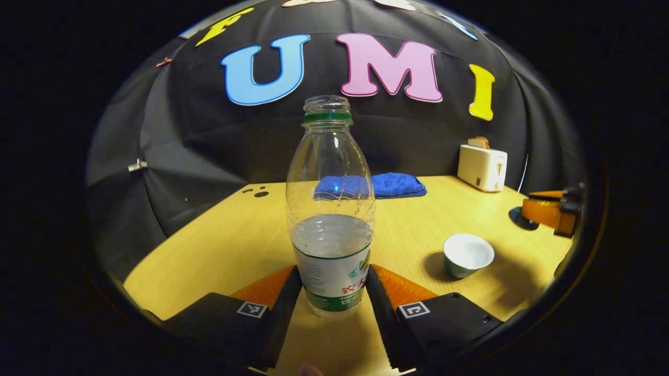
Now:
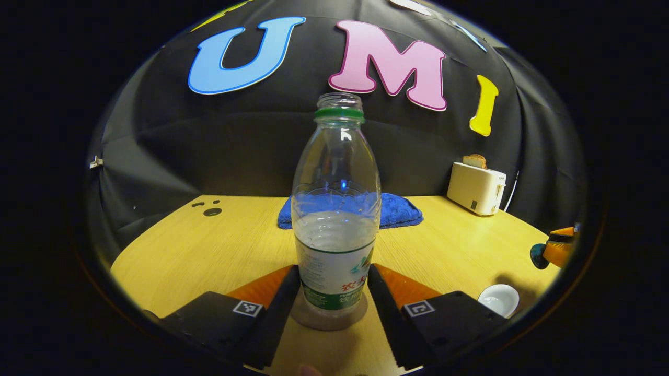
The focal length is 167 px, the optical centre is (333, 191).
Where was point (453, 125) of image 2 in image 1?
[453, 112]
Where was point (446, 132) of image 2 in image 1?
[448, 119]
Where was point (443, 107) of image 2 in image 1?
[439, 99]
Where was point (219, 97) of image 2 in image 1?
[259, 108]
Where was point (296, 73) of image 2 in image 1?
[315, 86]
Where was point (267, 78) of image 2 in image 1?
[294, 91]
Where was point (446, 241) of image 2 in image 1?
[444, 208]
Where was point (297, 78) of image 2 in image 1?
[317, 90]
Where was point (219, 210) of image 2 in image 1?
[266, 193]
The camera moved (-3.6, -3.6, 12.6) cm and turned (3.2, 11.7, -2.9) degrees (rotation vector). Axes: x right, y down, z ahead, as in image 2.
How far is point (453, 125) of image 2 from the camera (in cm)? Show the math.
Match in image 1: (453, 112)
Lens distortion: too large to triangulate
Depth ~ 39.9 cm
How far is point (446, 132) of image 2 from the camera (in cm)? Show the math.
Match in image 1: (448, 119)
Lens distortion: too large to triangulate
Depth ~ 41.3 cm
